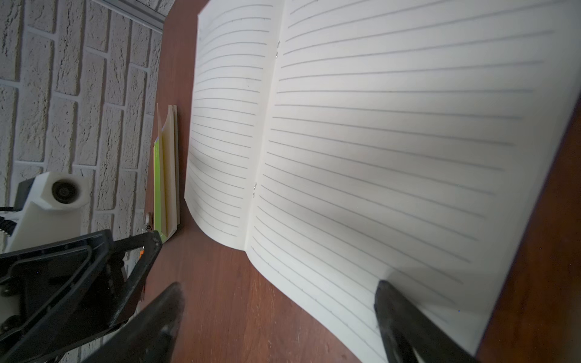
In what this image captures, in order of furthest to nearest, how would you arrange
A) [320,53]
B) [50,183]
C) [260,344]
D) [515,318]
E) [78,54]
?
[78,54]
[50,183]
[260,344]
[320,53]
[515,318]

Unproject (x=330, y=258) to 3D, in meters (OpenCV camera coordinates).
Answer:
(0.027, 0.042, 0.115)

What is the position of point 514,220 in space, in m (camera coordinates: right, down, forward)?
(0.076, 0.013, 0.067)

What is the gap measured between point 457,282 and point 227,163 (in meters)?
0.175

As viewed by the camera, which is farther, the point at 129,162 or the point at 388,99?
the point at 129,162

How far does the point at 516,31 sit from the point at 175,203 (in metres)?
0.356

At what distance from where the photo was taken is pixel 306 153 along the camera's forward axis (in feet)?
0.428

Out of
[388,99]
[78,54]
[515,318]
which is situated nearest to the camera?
[515,318]

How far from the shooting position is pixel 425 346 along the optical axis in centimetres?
6.4

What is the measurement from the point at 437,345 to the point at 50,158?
71.3 cm

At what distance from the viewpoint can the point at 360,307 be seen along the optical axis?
102 millimetres

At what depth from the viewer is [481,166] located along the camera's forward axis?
2.85 inches

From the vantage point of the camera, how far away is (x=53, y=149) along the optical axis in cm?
46.8

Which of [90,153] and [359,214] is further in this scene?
[90,153]

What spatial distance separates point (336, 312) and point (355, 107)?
0.104 metres

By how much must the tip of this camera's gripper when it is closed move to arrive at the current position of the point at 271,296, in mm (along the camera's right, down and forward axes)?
(-9, 32, 59)

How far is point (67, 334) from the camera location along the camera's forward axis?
0.485 ft

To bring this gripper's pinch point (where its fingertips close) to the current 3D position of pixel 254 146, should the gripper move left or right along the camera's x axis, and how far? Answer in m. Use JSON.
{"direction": "left", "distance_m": 0.024}

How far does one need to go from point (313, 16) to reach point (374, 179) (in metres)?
0.106

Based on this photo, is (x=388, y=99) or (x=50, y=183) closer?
(x=388, y=99)

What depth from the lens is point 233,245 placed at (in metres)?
0.195

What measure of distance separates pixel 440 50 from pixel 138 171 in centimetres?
69.3

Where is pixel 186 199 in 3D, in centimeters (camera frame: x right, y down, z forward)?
(-14.0, 2.7, 29.6)

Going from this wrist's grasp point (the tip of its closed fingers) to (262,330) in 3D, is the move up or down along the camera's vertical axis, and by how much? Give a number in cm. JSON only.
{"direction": "down", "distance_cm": 6.0}

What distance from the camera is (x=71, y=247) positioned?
6.08 inches

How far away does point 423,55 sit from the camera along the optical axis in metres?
0.085

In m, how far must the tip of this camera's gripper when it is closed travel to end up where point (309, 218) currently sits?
0.045
